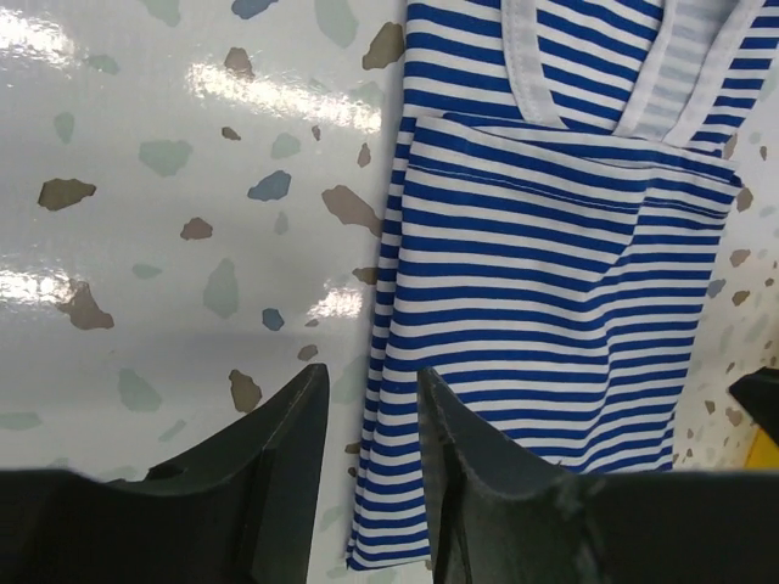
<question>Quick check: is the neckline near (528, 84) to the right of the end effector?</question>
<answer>yes</answer>
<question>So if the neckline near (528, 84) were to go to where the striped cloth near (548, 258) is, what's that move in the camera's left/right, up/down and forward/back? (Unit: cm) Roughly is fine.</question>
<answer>1 cm right, 7 cm down, 2 cm forward</answer>
